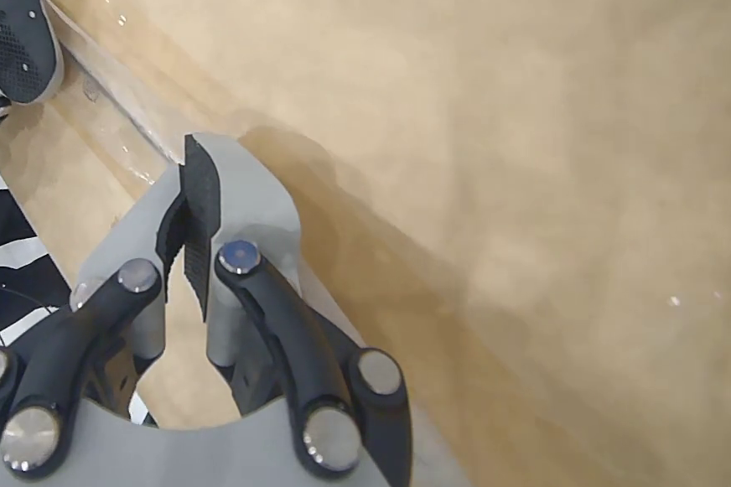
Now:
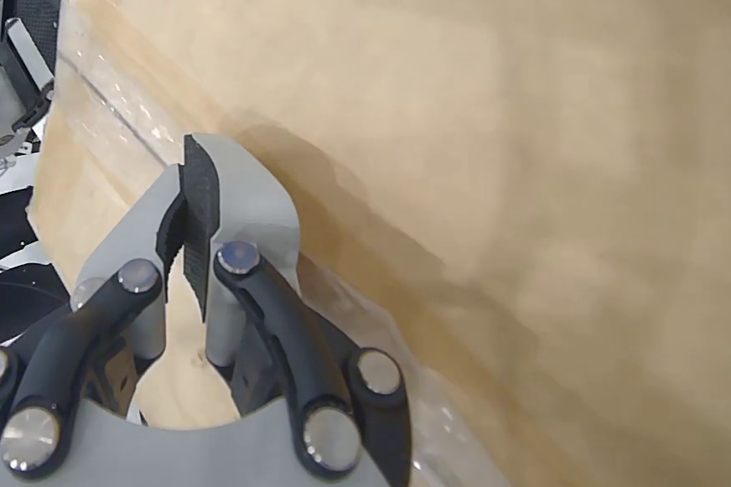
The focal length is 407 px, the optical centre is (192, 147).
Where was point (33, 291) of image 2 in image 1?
[5, 292]
